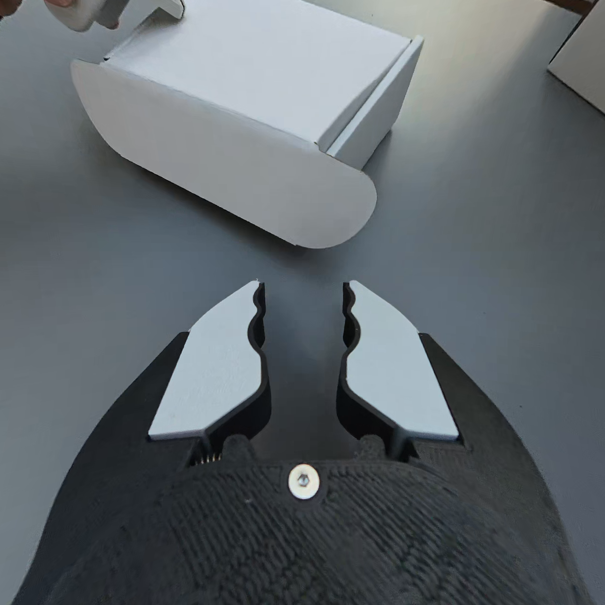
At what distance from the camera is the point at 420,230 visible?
0.174 metres

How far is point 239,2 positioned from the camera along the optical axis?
16.1cm

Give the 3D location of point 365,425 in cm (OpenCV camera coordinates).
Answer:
(1.7, 3.3, 7.1)

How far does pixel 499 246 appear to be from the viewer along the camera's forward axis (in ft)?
0.550

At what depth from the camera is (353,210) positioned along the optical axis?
0.121 meters

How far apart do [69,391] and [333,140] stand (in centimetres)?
20.7

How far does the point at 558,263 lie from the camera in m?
0.163

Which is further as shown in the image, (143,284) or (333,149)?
(143,284)

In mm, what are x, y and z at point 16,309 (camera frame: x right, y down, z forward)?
(-189, 4, 174)

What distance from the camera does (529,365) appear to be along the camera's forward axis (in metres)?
0.148

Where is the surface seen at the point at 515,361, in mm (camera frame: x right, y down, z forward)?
(122, 33, 149)

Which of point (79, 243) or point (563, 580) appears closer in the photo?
point (563, 580)

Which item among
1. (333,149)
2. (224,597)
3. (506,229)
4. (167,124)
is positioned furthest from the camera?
(506,229)

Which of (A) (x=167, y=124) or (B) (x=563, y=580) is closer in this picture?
(B) (x=563, y=580)

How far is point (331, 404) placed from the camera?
149 millimetres

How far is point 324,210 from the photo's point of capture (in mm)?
128

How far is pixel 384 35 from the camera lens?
0.147m

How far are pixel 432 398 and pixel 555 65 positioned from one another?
0.953ft

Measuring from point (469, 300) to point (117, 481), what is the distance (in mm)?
180

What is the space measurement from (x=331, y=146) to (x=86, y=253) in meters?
0.179

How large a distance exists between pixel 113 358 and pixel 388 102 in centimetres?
22.5

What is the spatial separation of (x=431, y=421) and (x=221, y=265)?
0.150 metres

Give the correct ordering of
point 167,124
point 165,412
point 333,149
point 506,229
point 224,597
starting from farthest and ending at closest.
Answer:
point 506,229
point 167,124
point 333,149
point 165,412
point 224,597
